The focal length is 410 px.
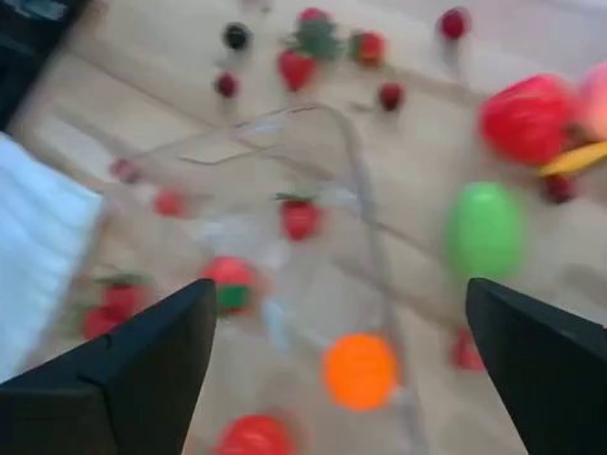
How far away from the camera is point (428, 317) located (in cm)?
30.5

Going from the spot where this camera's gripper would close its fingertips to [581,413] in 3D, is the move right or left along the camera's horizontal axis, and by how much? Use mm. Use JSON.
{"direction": "right", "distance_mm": 34}

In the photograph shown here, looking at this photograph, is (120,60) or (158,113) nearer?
(158,113)

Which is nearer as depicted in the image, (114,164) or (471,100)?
(471,100)

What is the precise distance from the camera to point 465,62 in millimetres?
335

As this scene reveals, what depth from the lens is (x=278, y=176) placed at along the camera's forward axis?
0.37m

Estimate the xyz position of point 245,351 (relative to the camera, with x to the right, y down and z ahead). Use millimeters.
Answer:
(-47, 103, 342)

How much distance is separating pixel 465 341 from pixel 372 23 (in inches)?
11.14

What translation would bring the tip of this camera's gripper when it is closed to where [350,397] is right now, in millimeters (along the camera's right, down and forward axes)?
(18, 96, 165)

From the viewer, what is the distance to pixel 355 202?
1.116 feet

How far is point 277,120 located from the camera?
37.8cm

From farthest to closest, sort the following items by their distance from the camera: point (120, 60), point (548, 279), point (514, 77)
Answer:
point (120, 60), point (514, 77), point (548, 279)

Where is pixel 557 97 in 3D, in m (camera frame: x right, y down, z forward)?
(0.167, -0.085, 0.263)

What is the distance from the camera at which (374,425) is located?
30.1 cm

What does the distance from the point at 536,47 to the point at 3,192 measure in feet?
1.65

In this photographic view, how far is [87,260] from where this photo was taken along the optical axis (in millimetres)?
408

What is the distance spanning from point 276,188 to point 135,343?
0.980 feet

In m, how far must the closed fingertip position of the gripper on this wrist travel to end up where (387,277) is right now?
0.22

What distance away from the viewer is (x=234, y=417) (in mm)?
334

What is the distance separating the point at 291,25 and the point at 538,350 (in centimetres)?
38.9

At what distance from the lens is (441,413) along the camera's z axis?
29.0 cm

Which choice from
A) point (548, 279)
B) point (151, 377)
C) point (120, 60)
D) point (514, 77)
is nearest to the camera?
point (151, 377)

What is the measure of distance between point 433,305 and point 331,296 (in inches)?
3.07

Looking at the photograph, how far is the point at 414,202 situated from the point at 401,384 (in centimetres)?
13.8

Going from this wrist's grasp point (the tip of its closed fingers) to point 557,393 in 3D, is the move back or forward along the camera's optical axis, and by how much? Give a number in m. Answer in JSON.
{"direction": "back", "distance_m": 0.035}

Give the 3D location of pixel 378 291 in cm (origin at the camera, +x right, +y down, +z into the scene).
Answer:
(5.9, 4.9, 32.0)

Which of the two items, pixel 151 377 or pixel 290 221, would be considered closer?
pixel 151 377
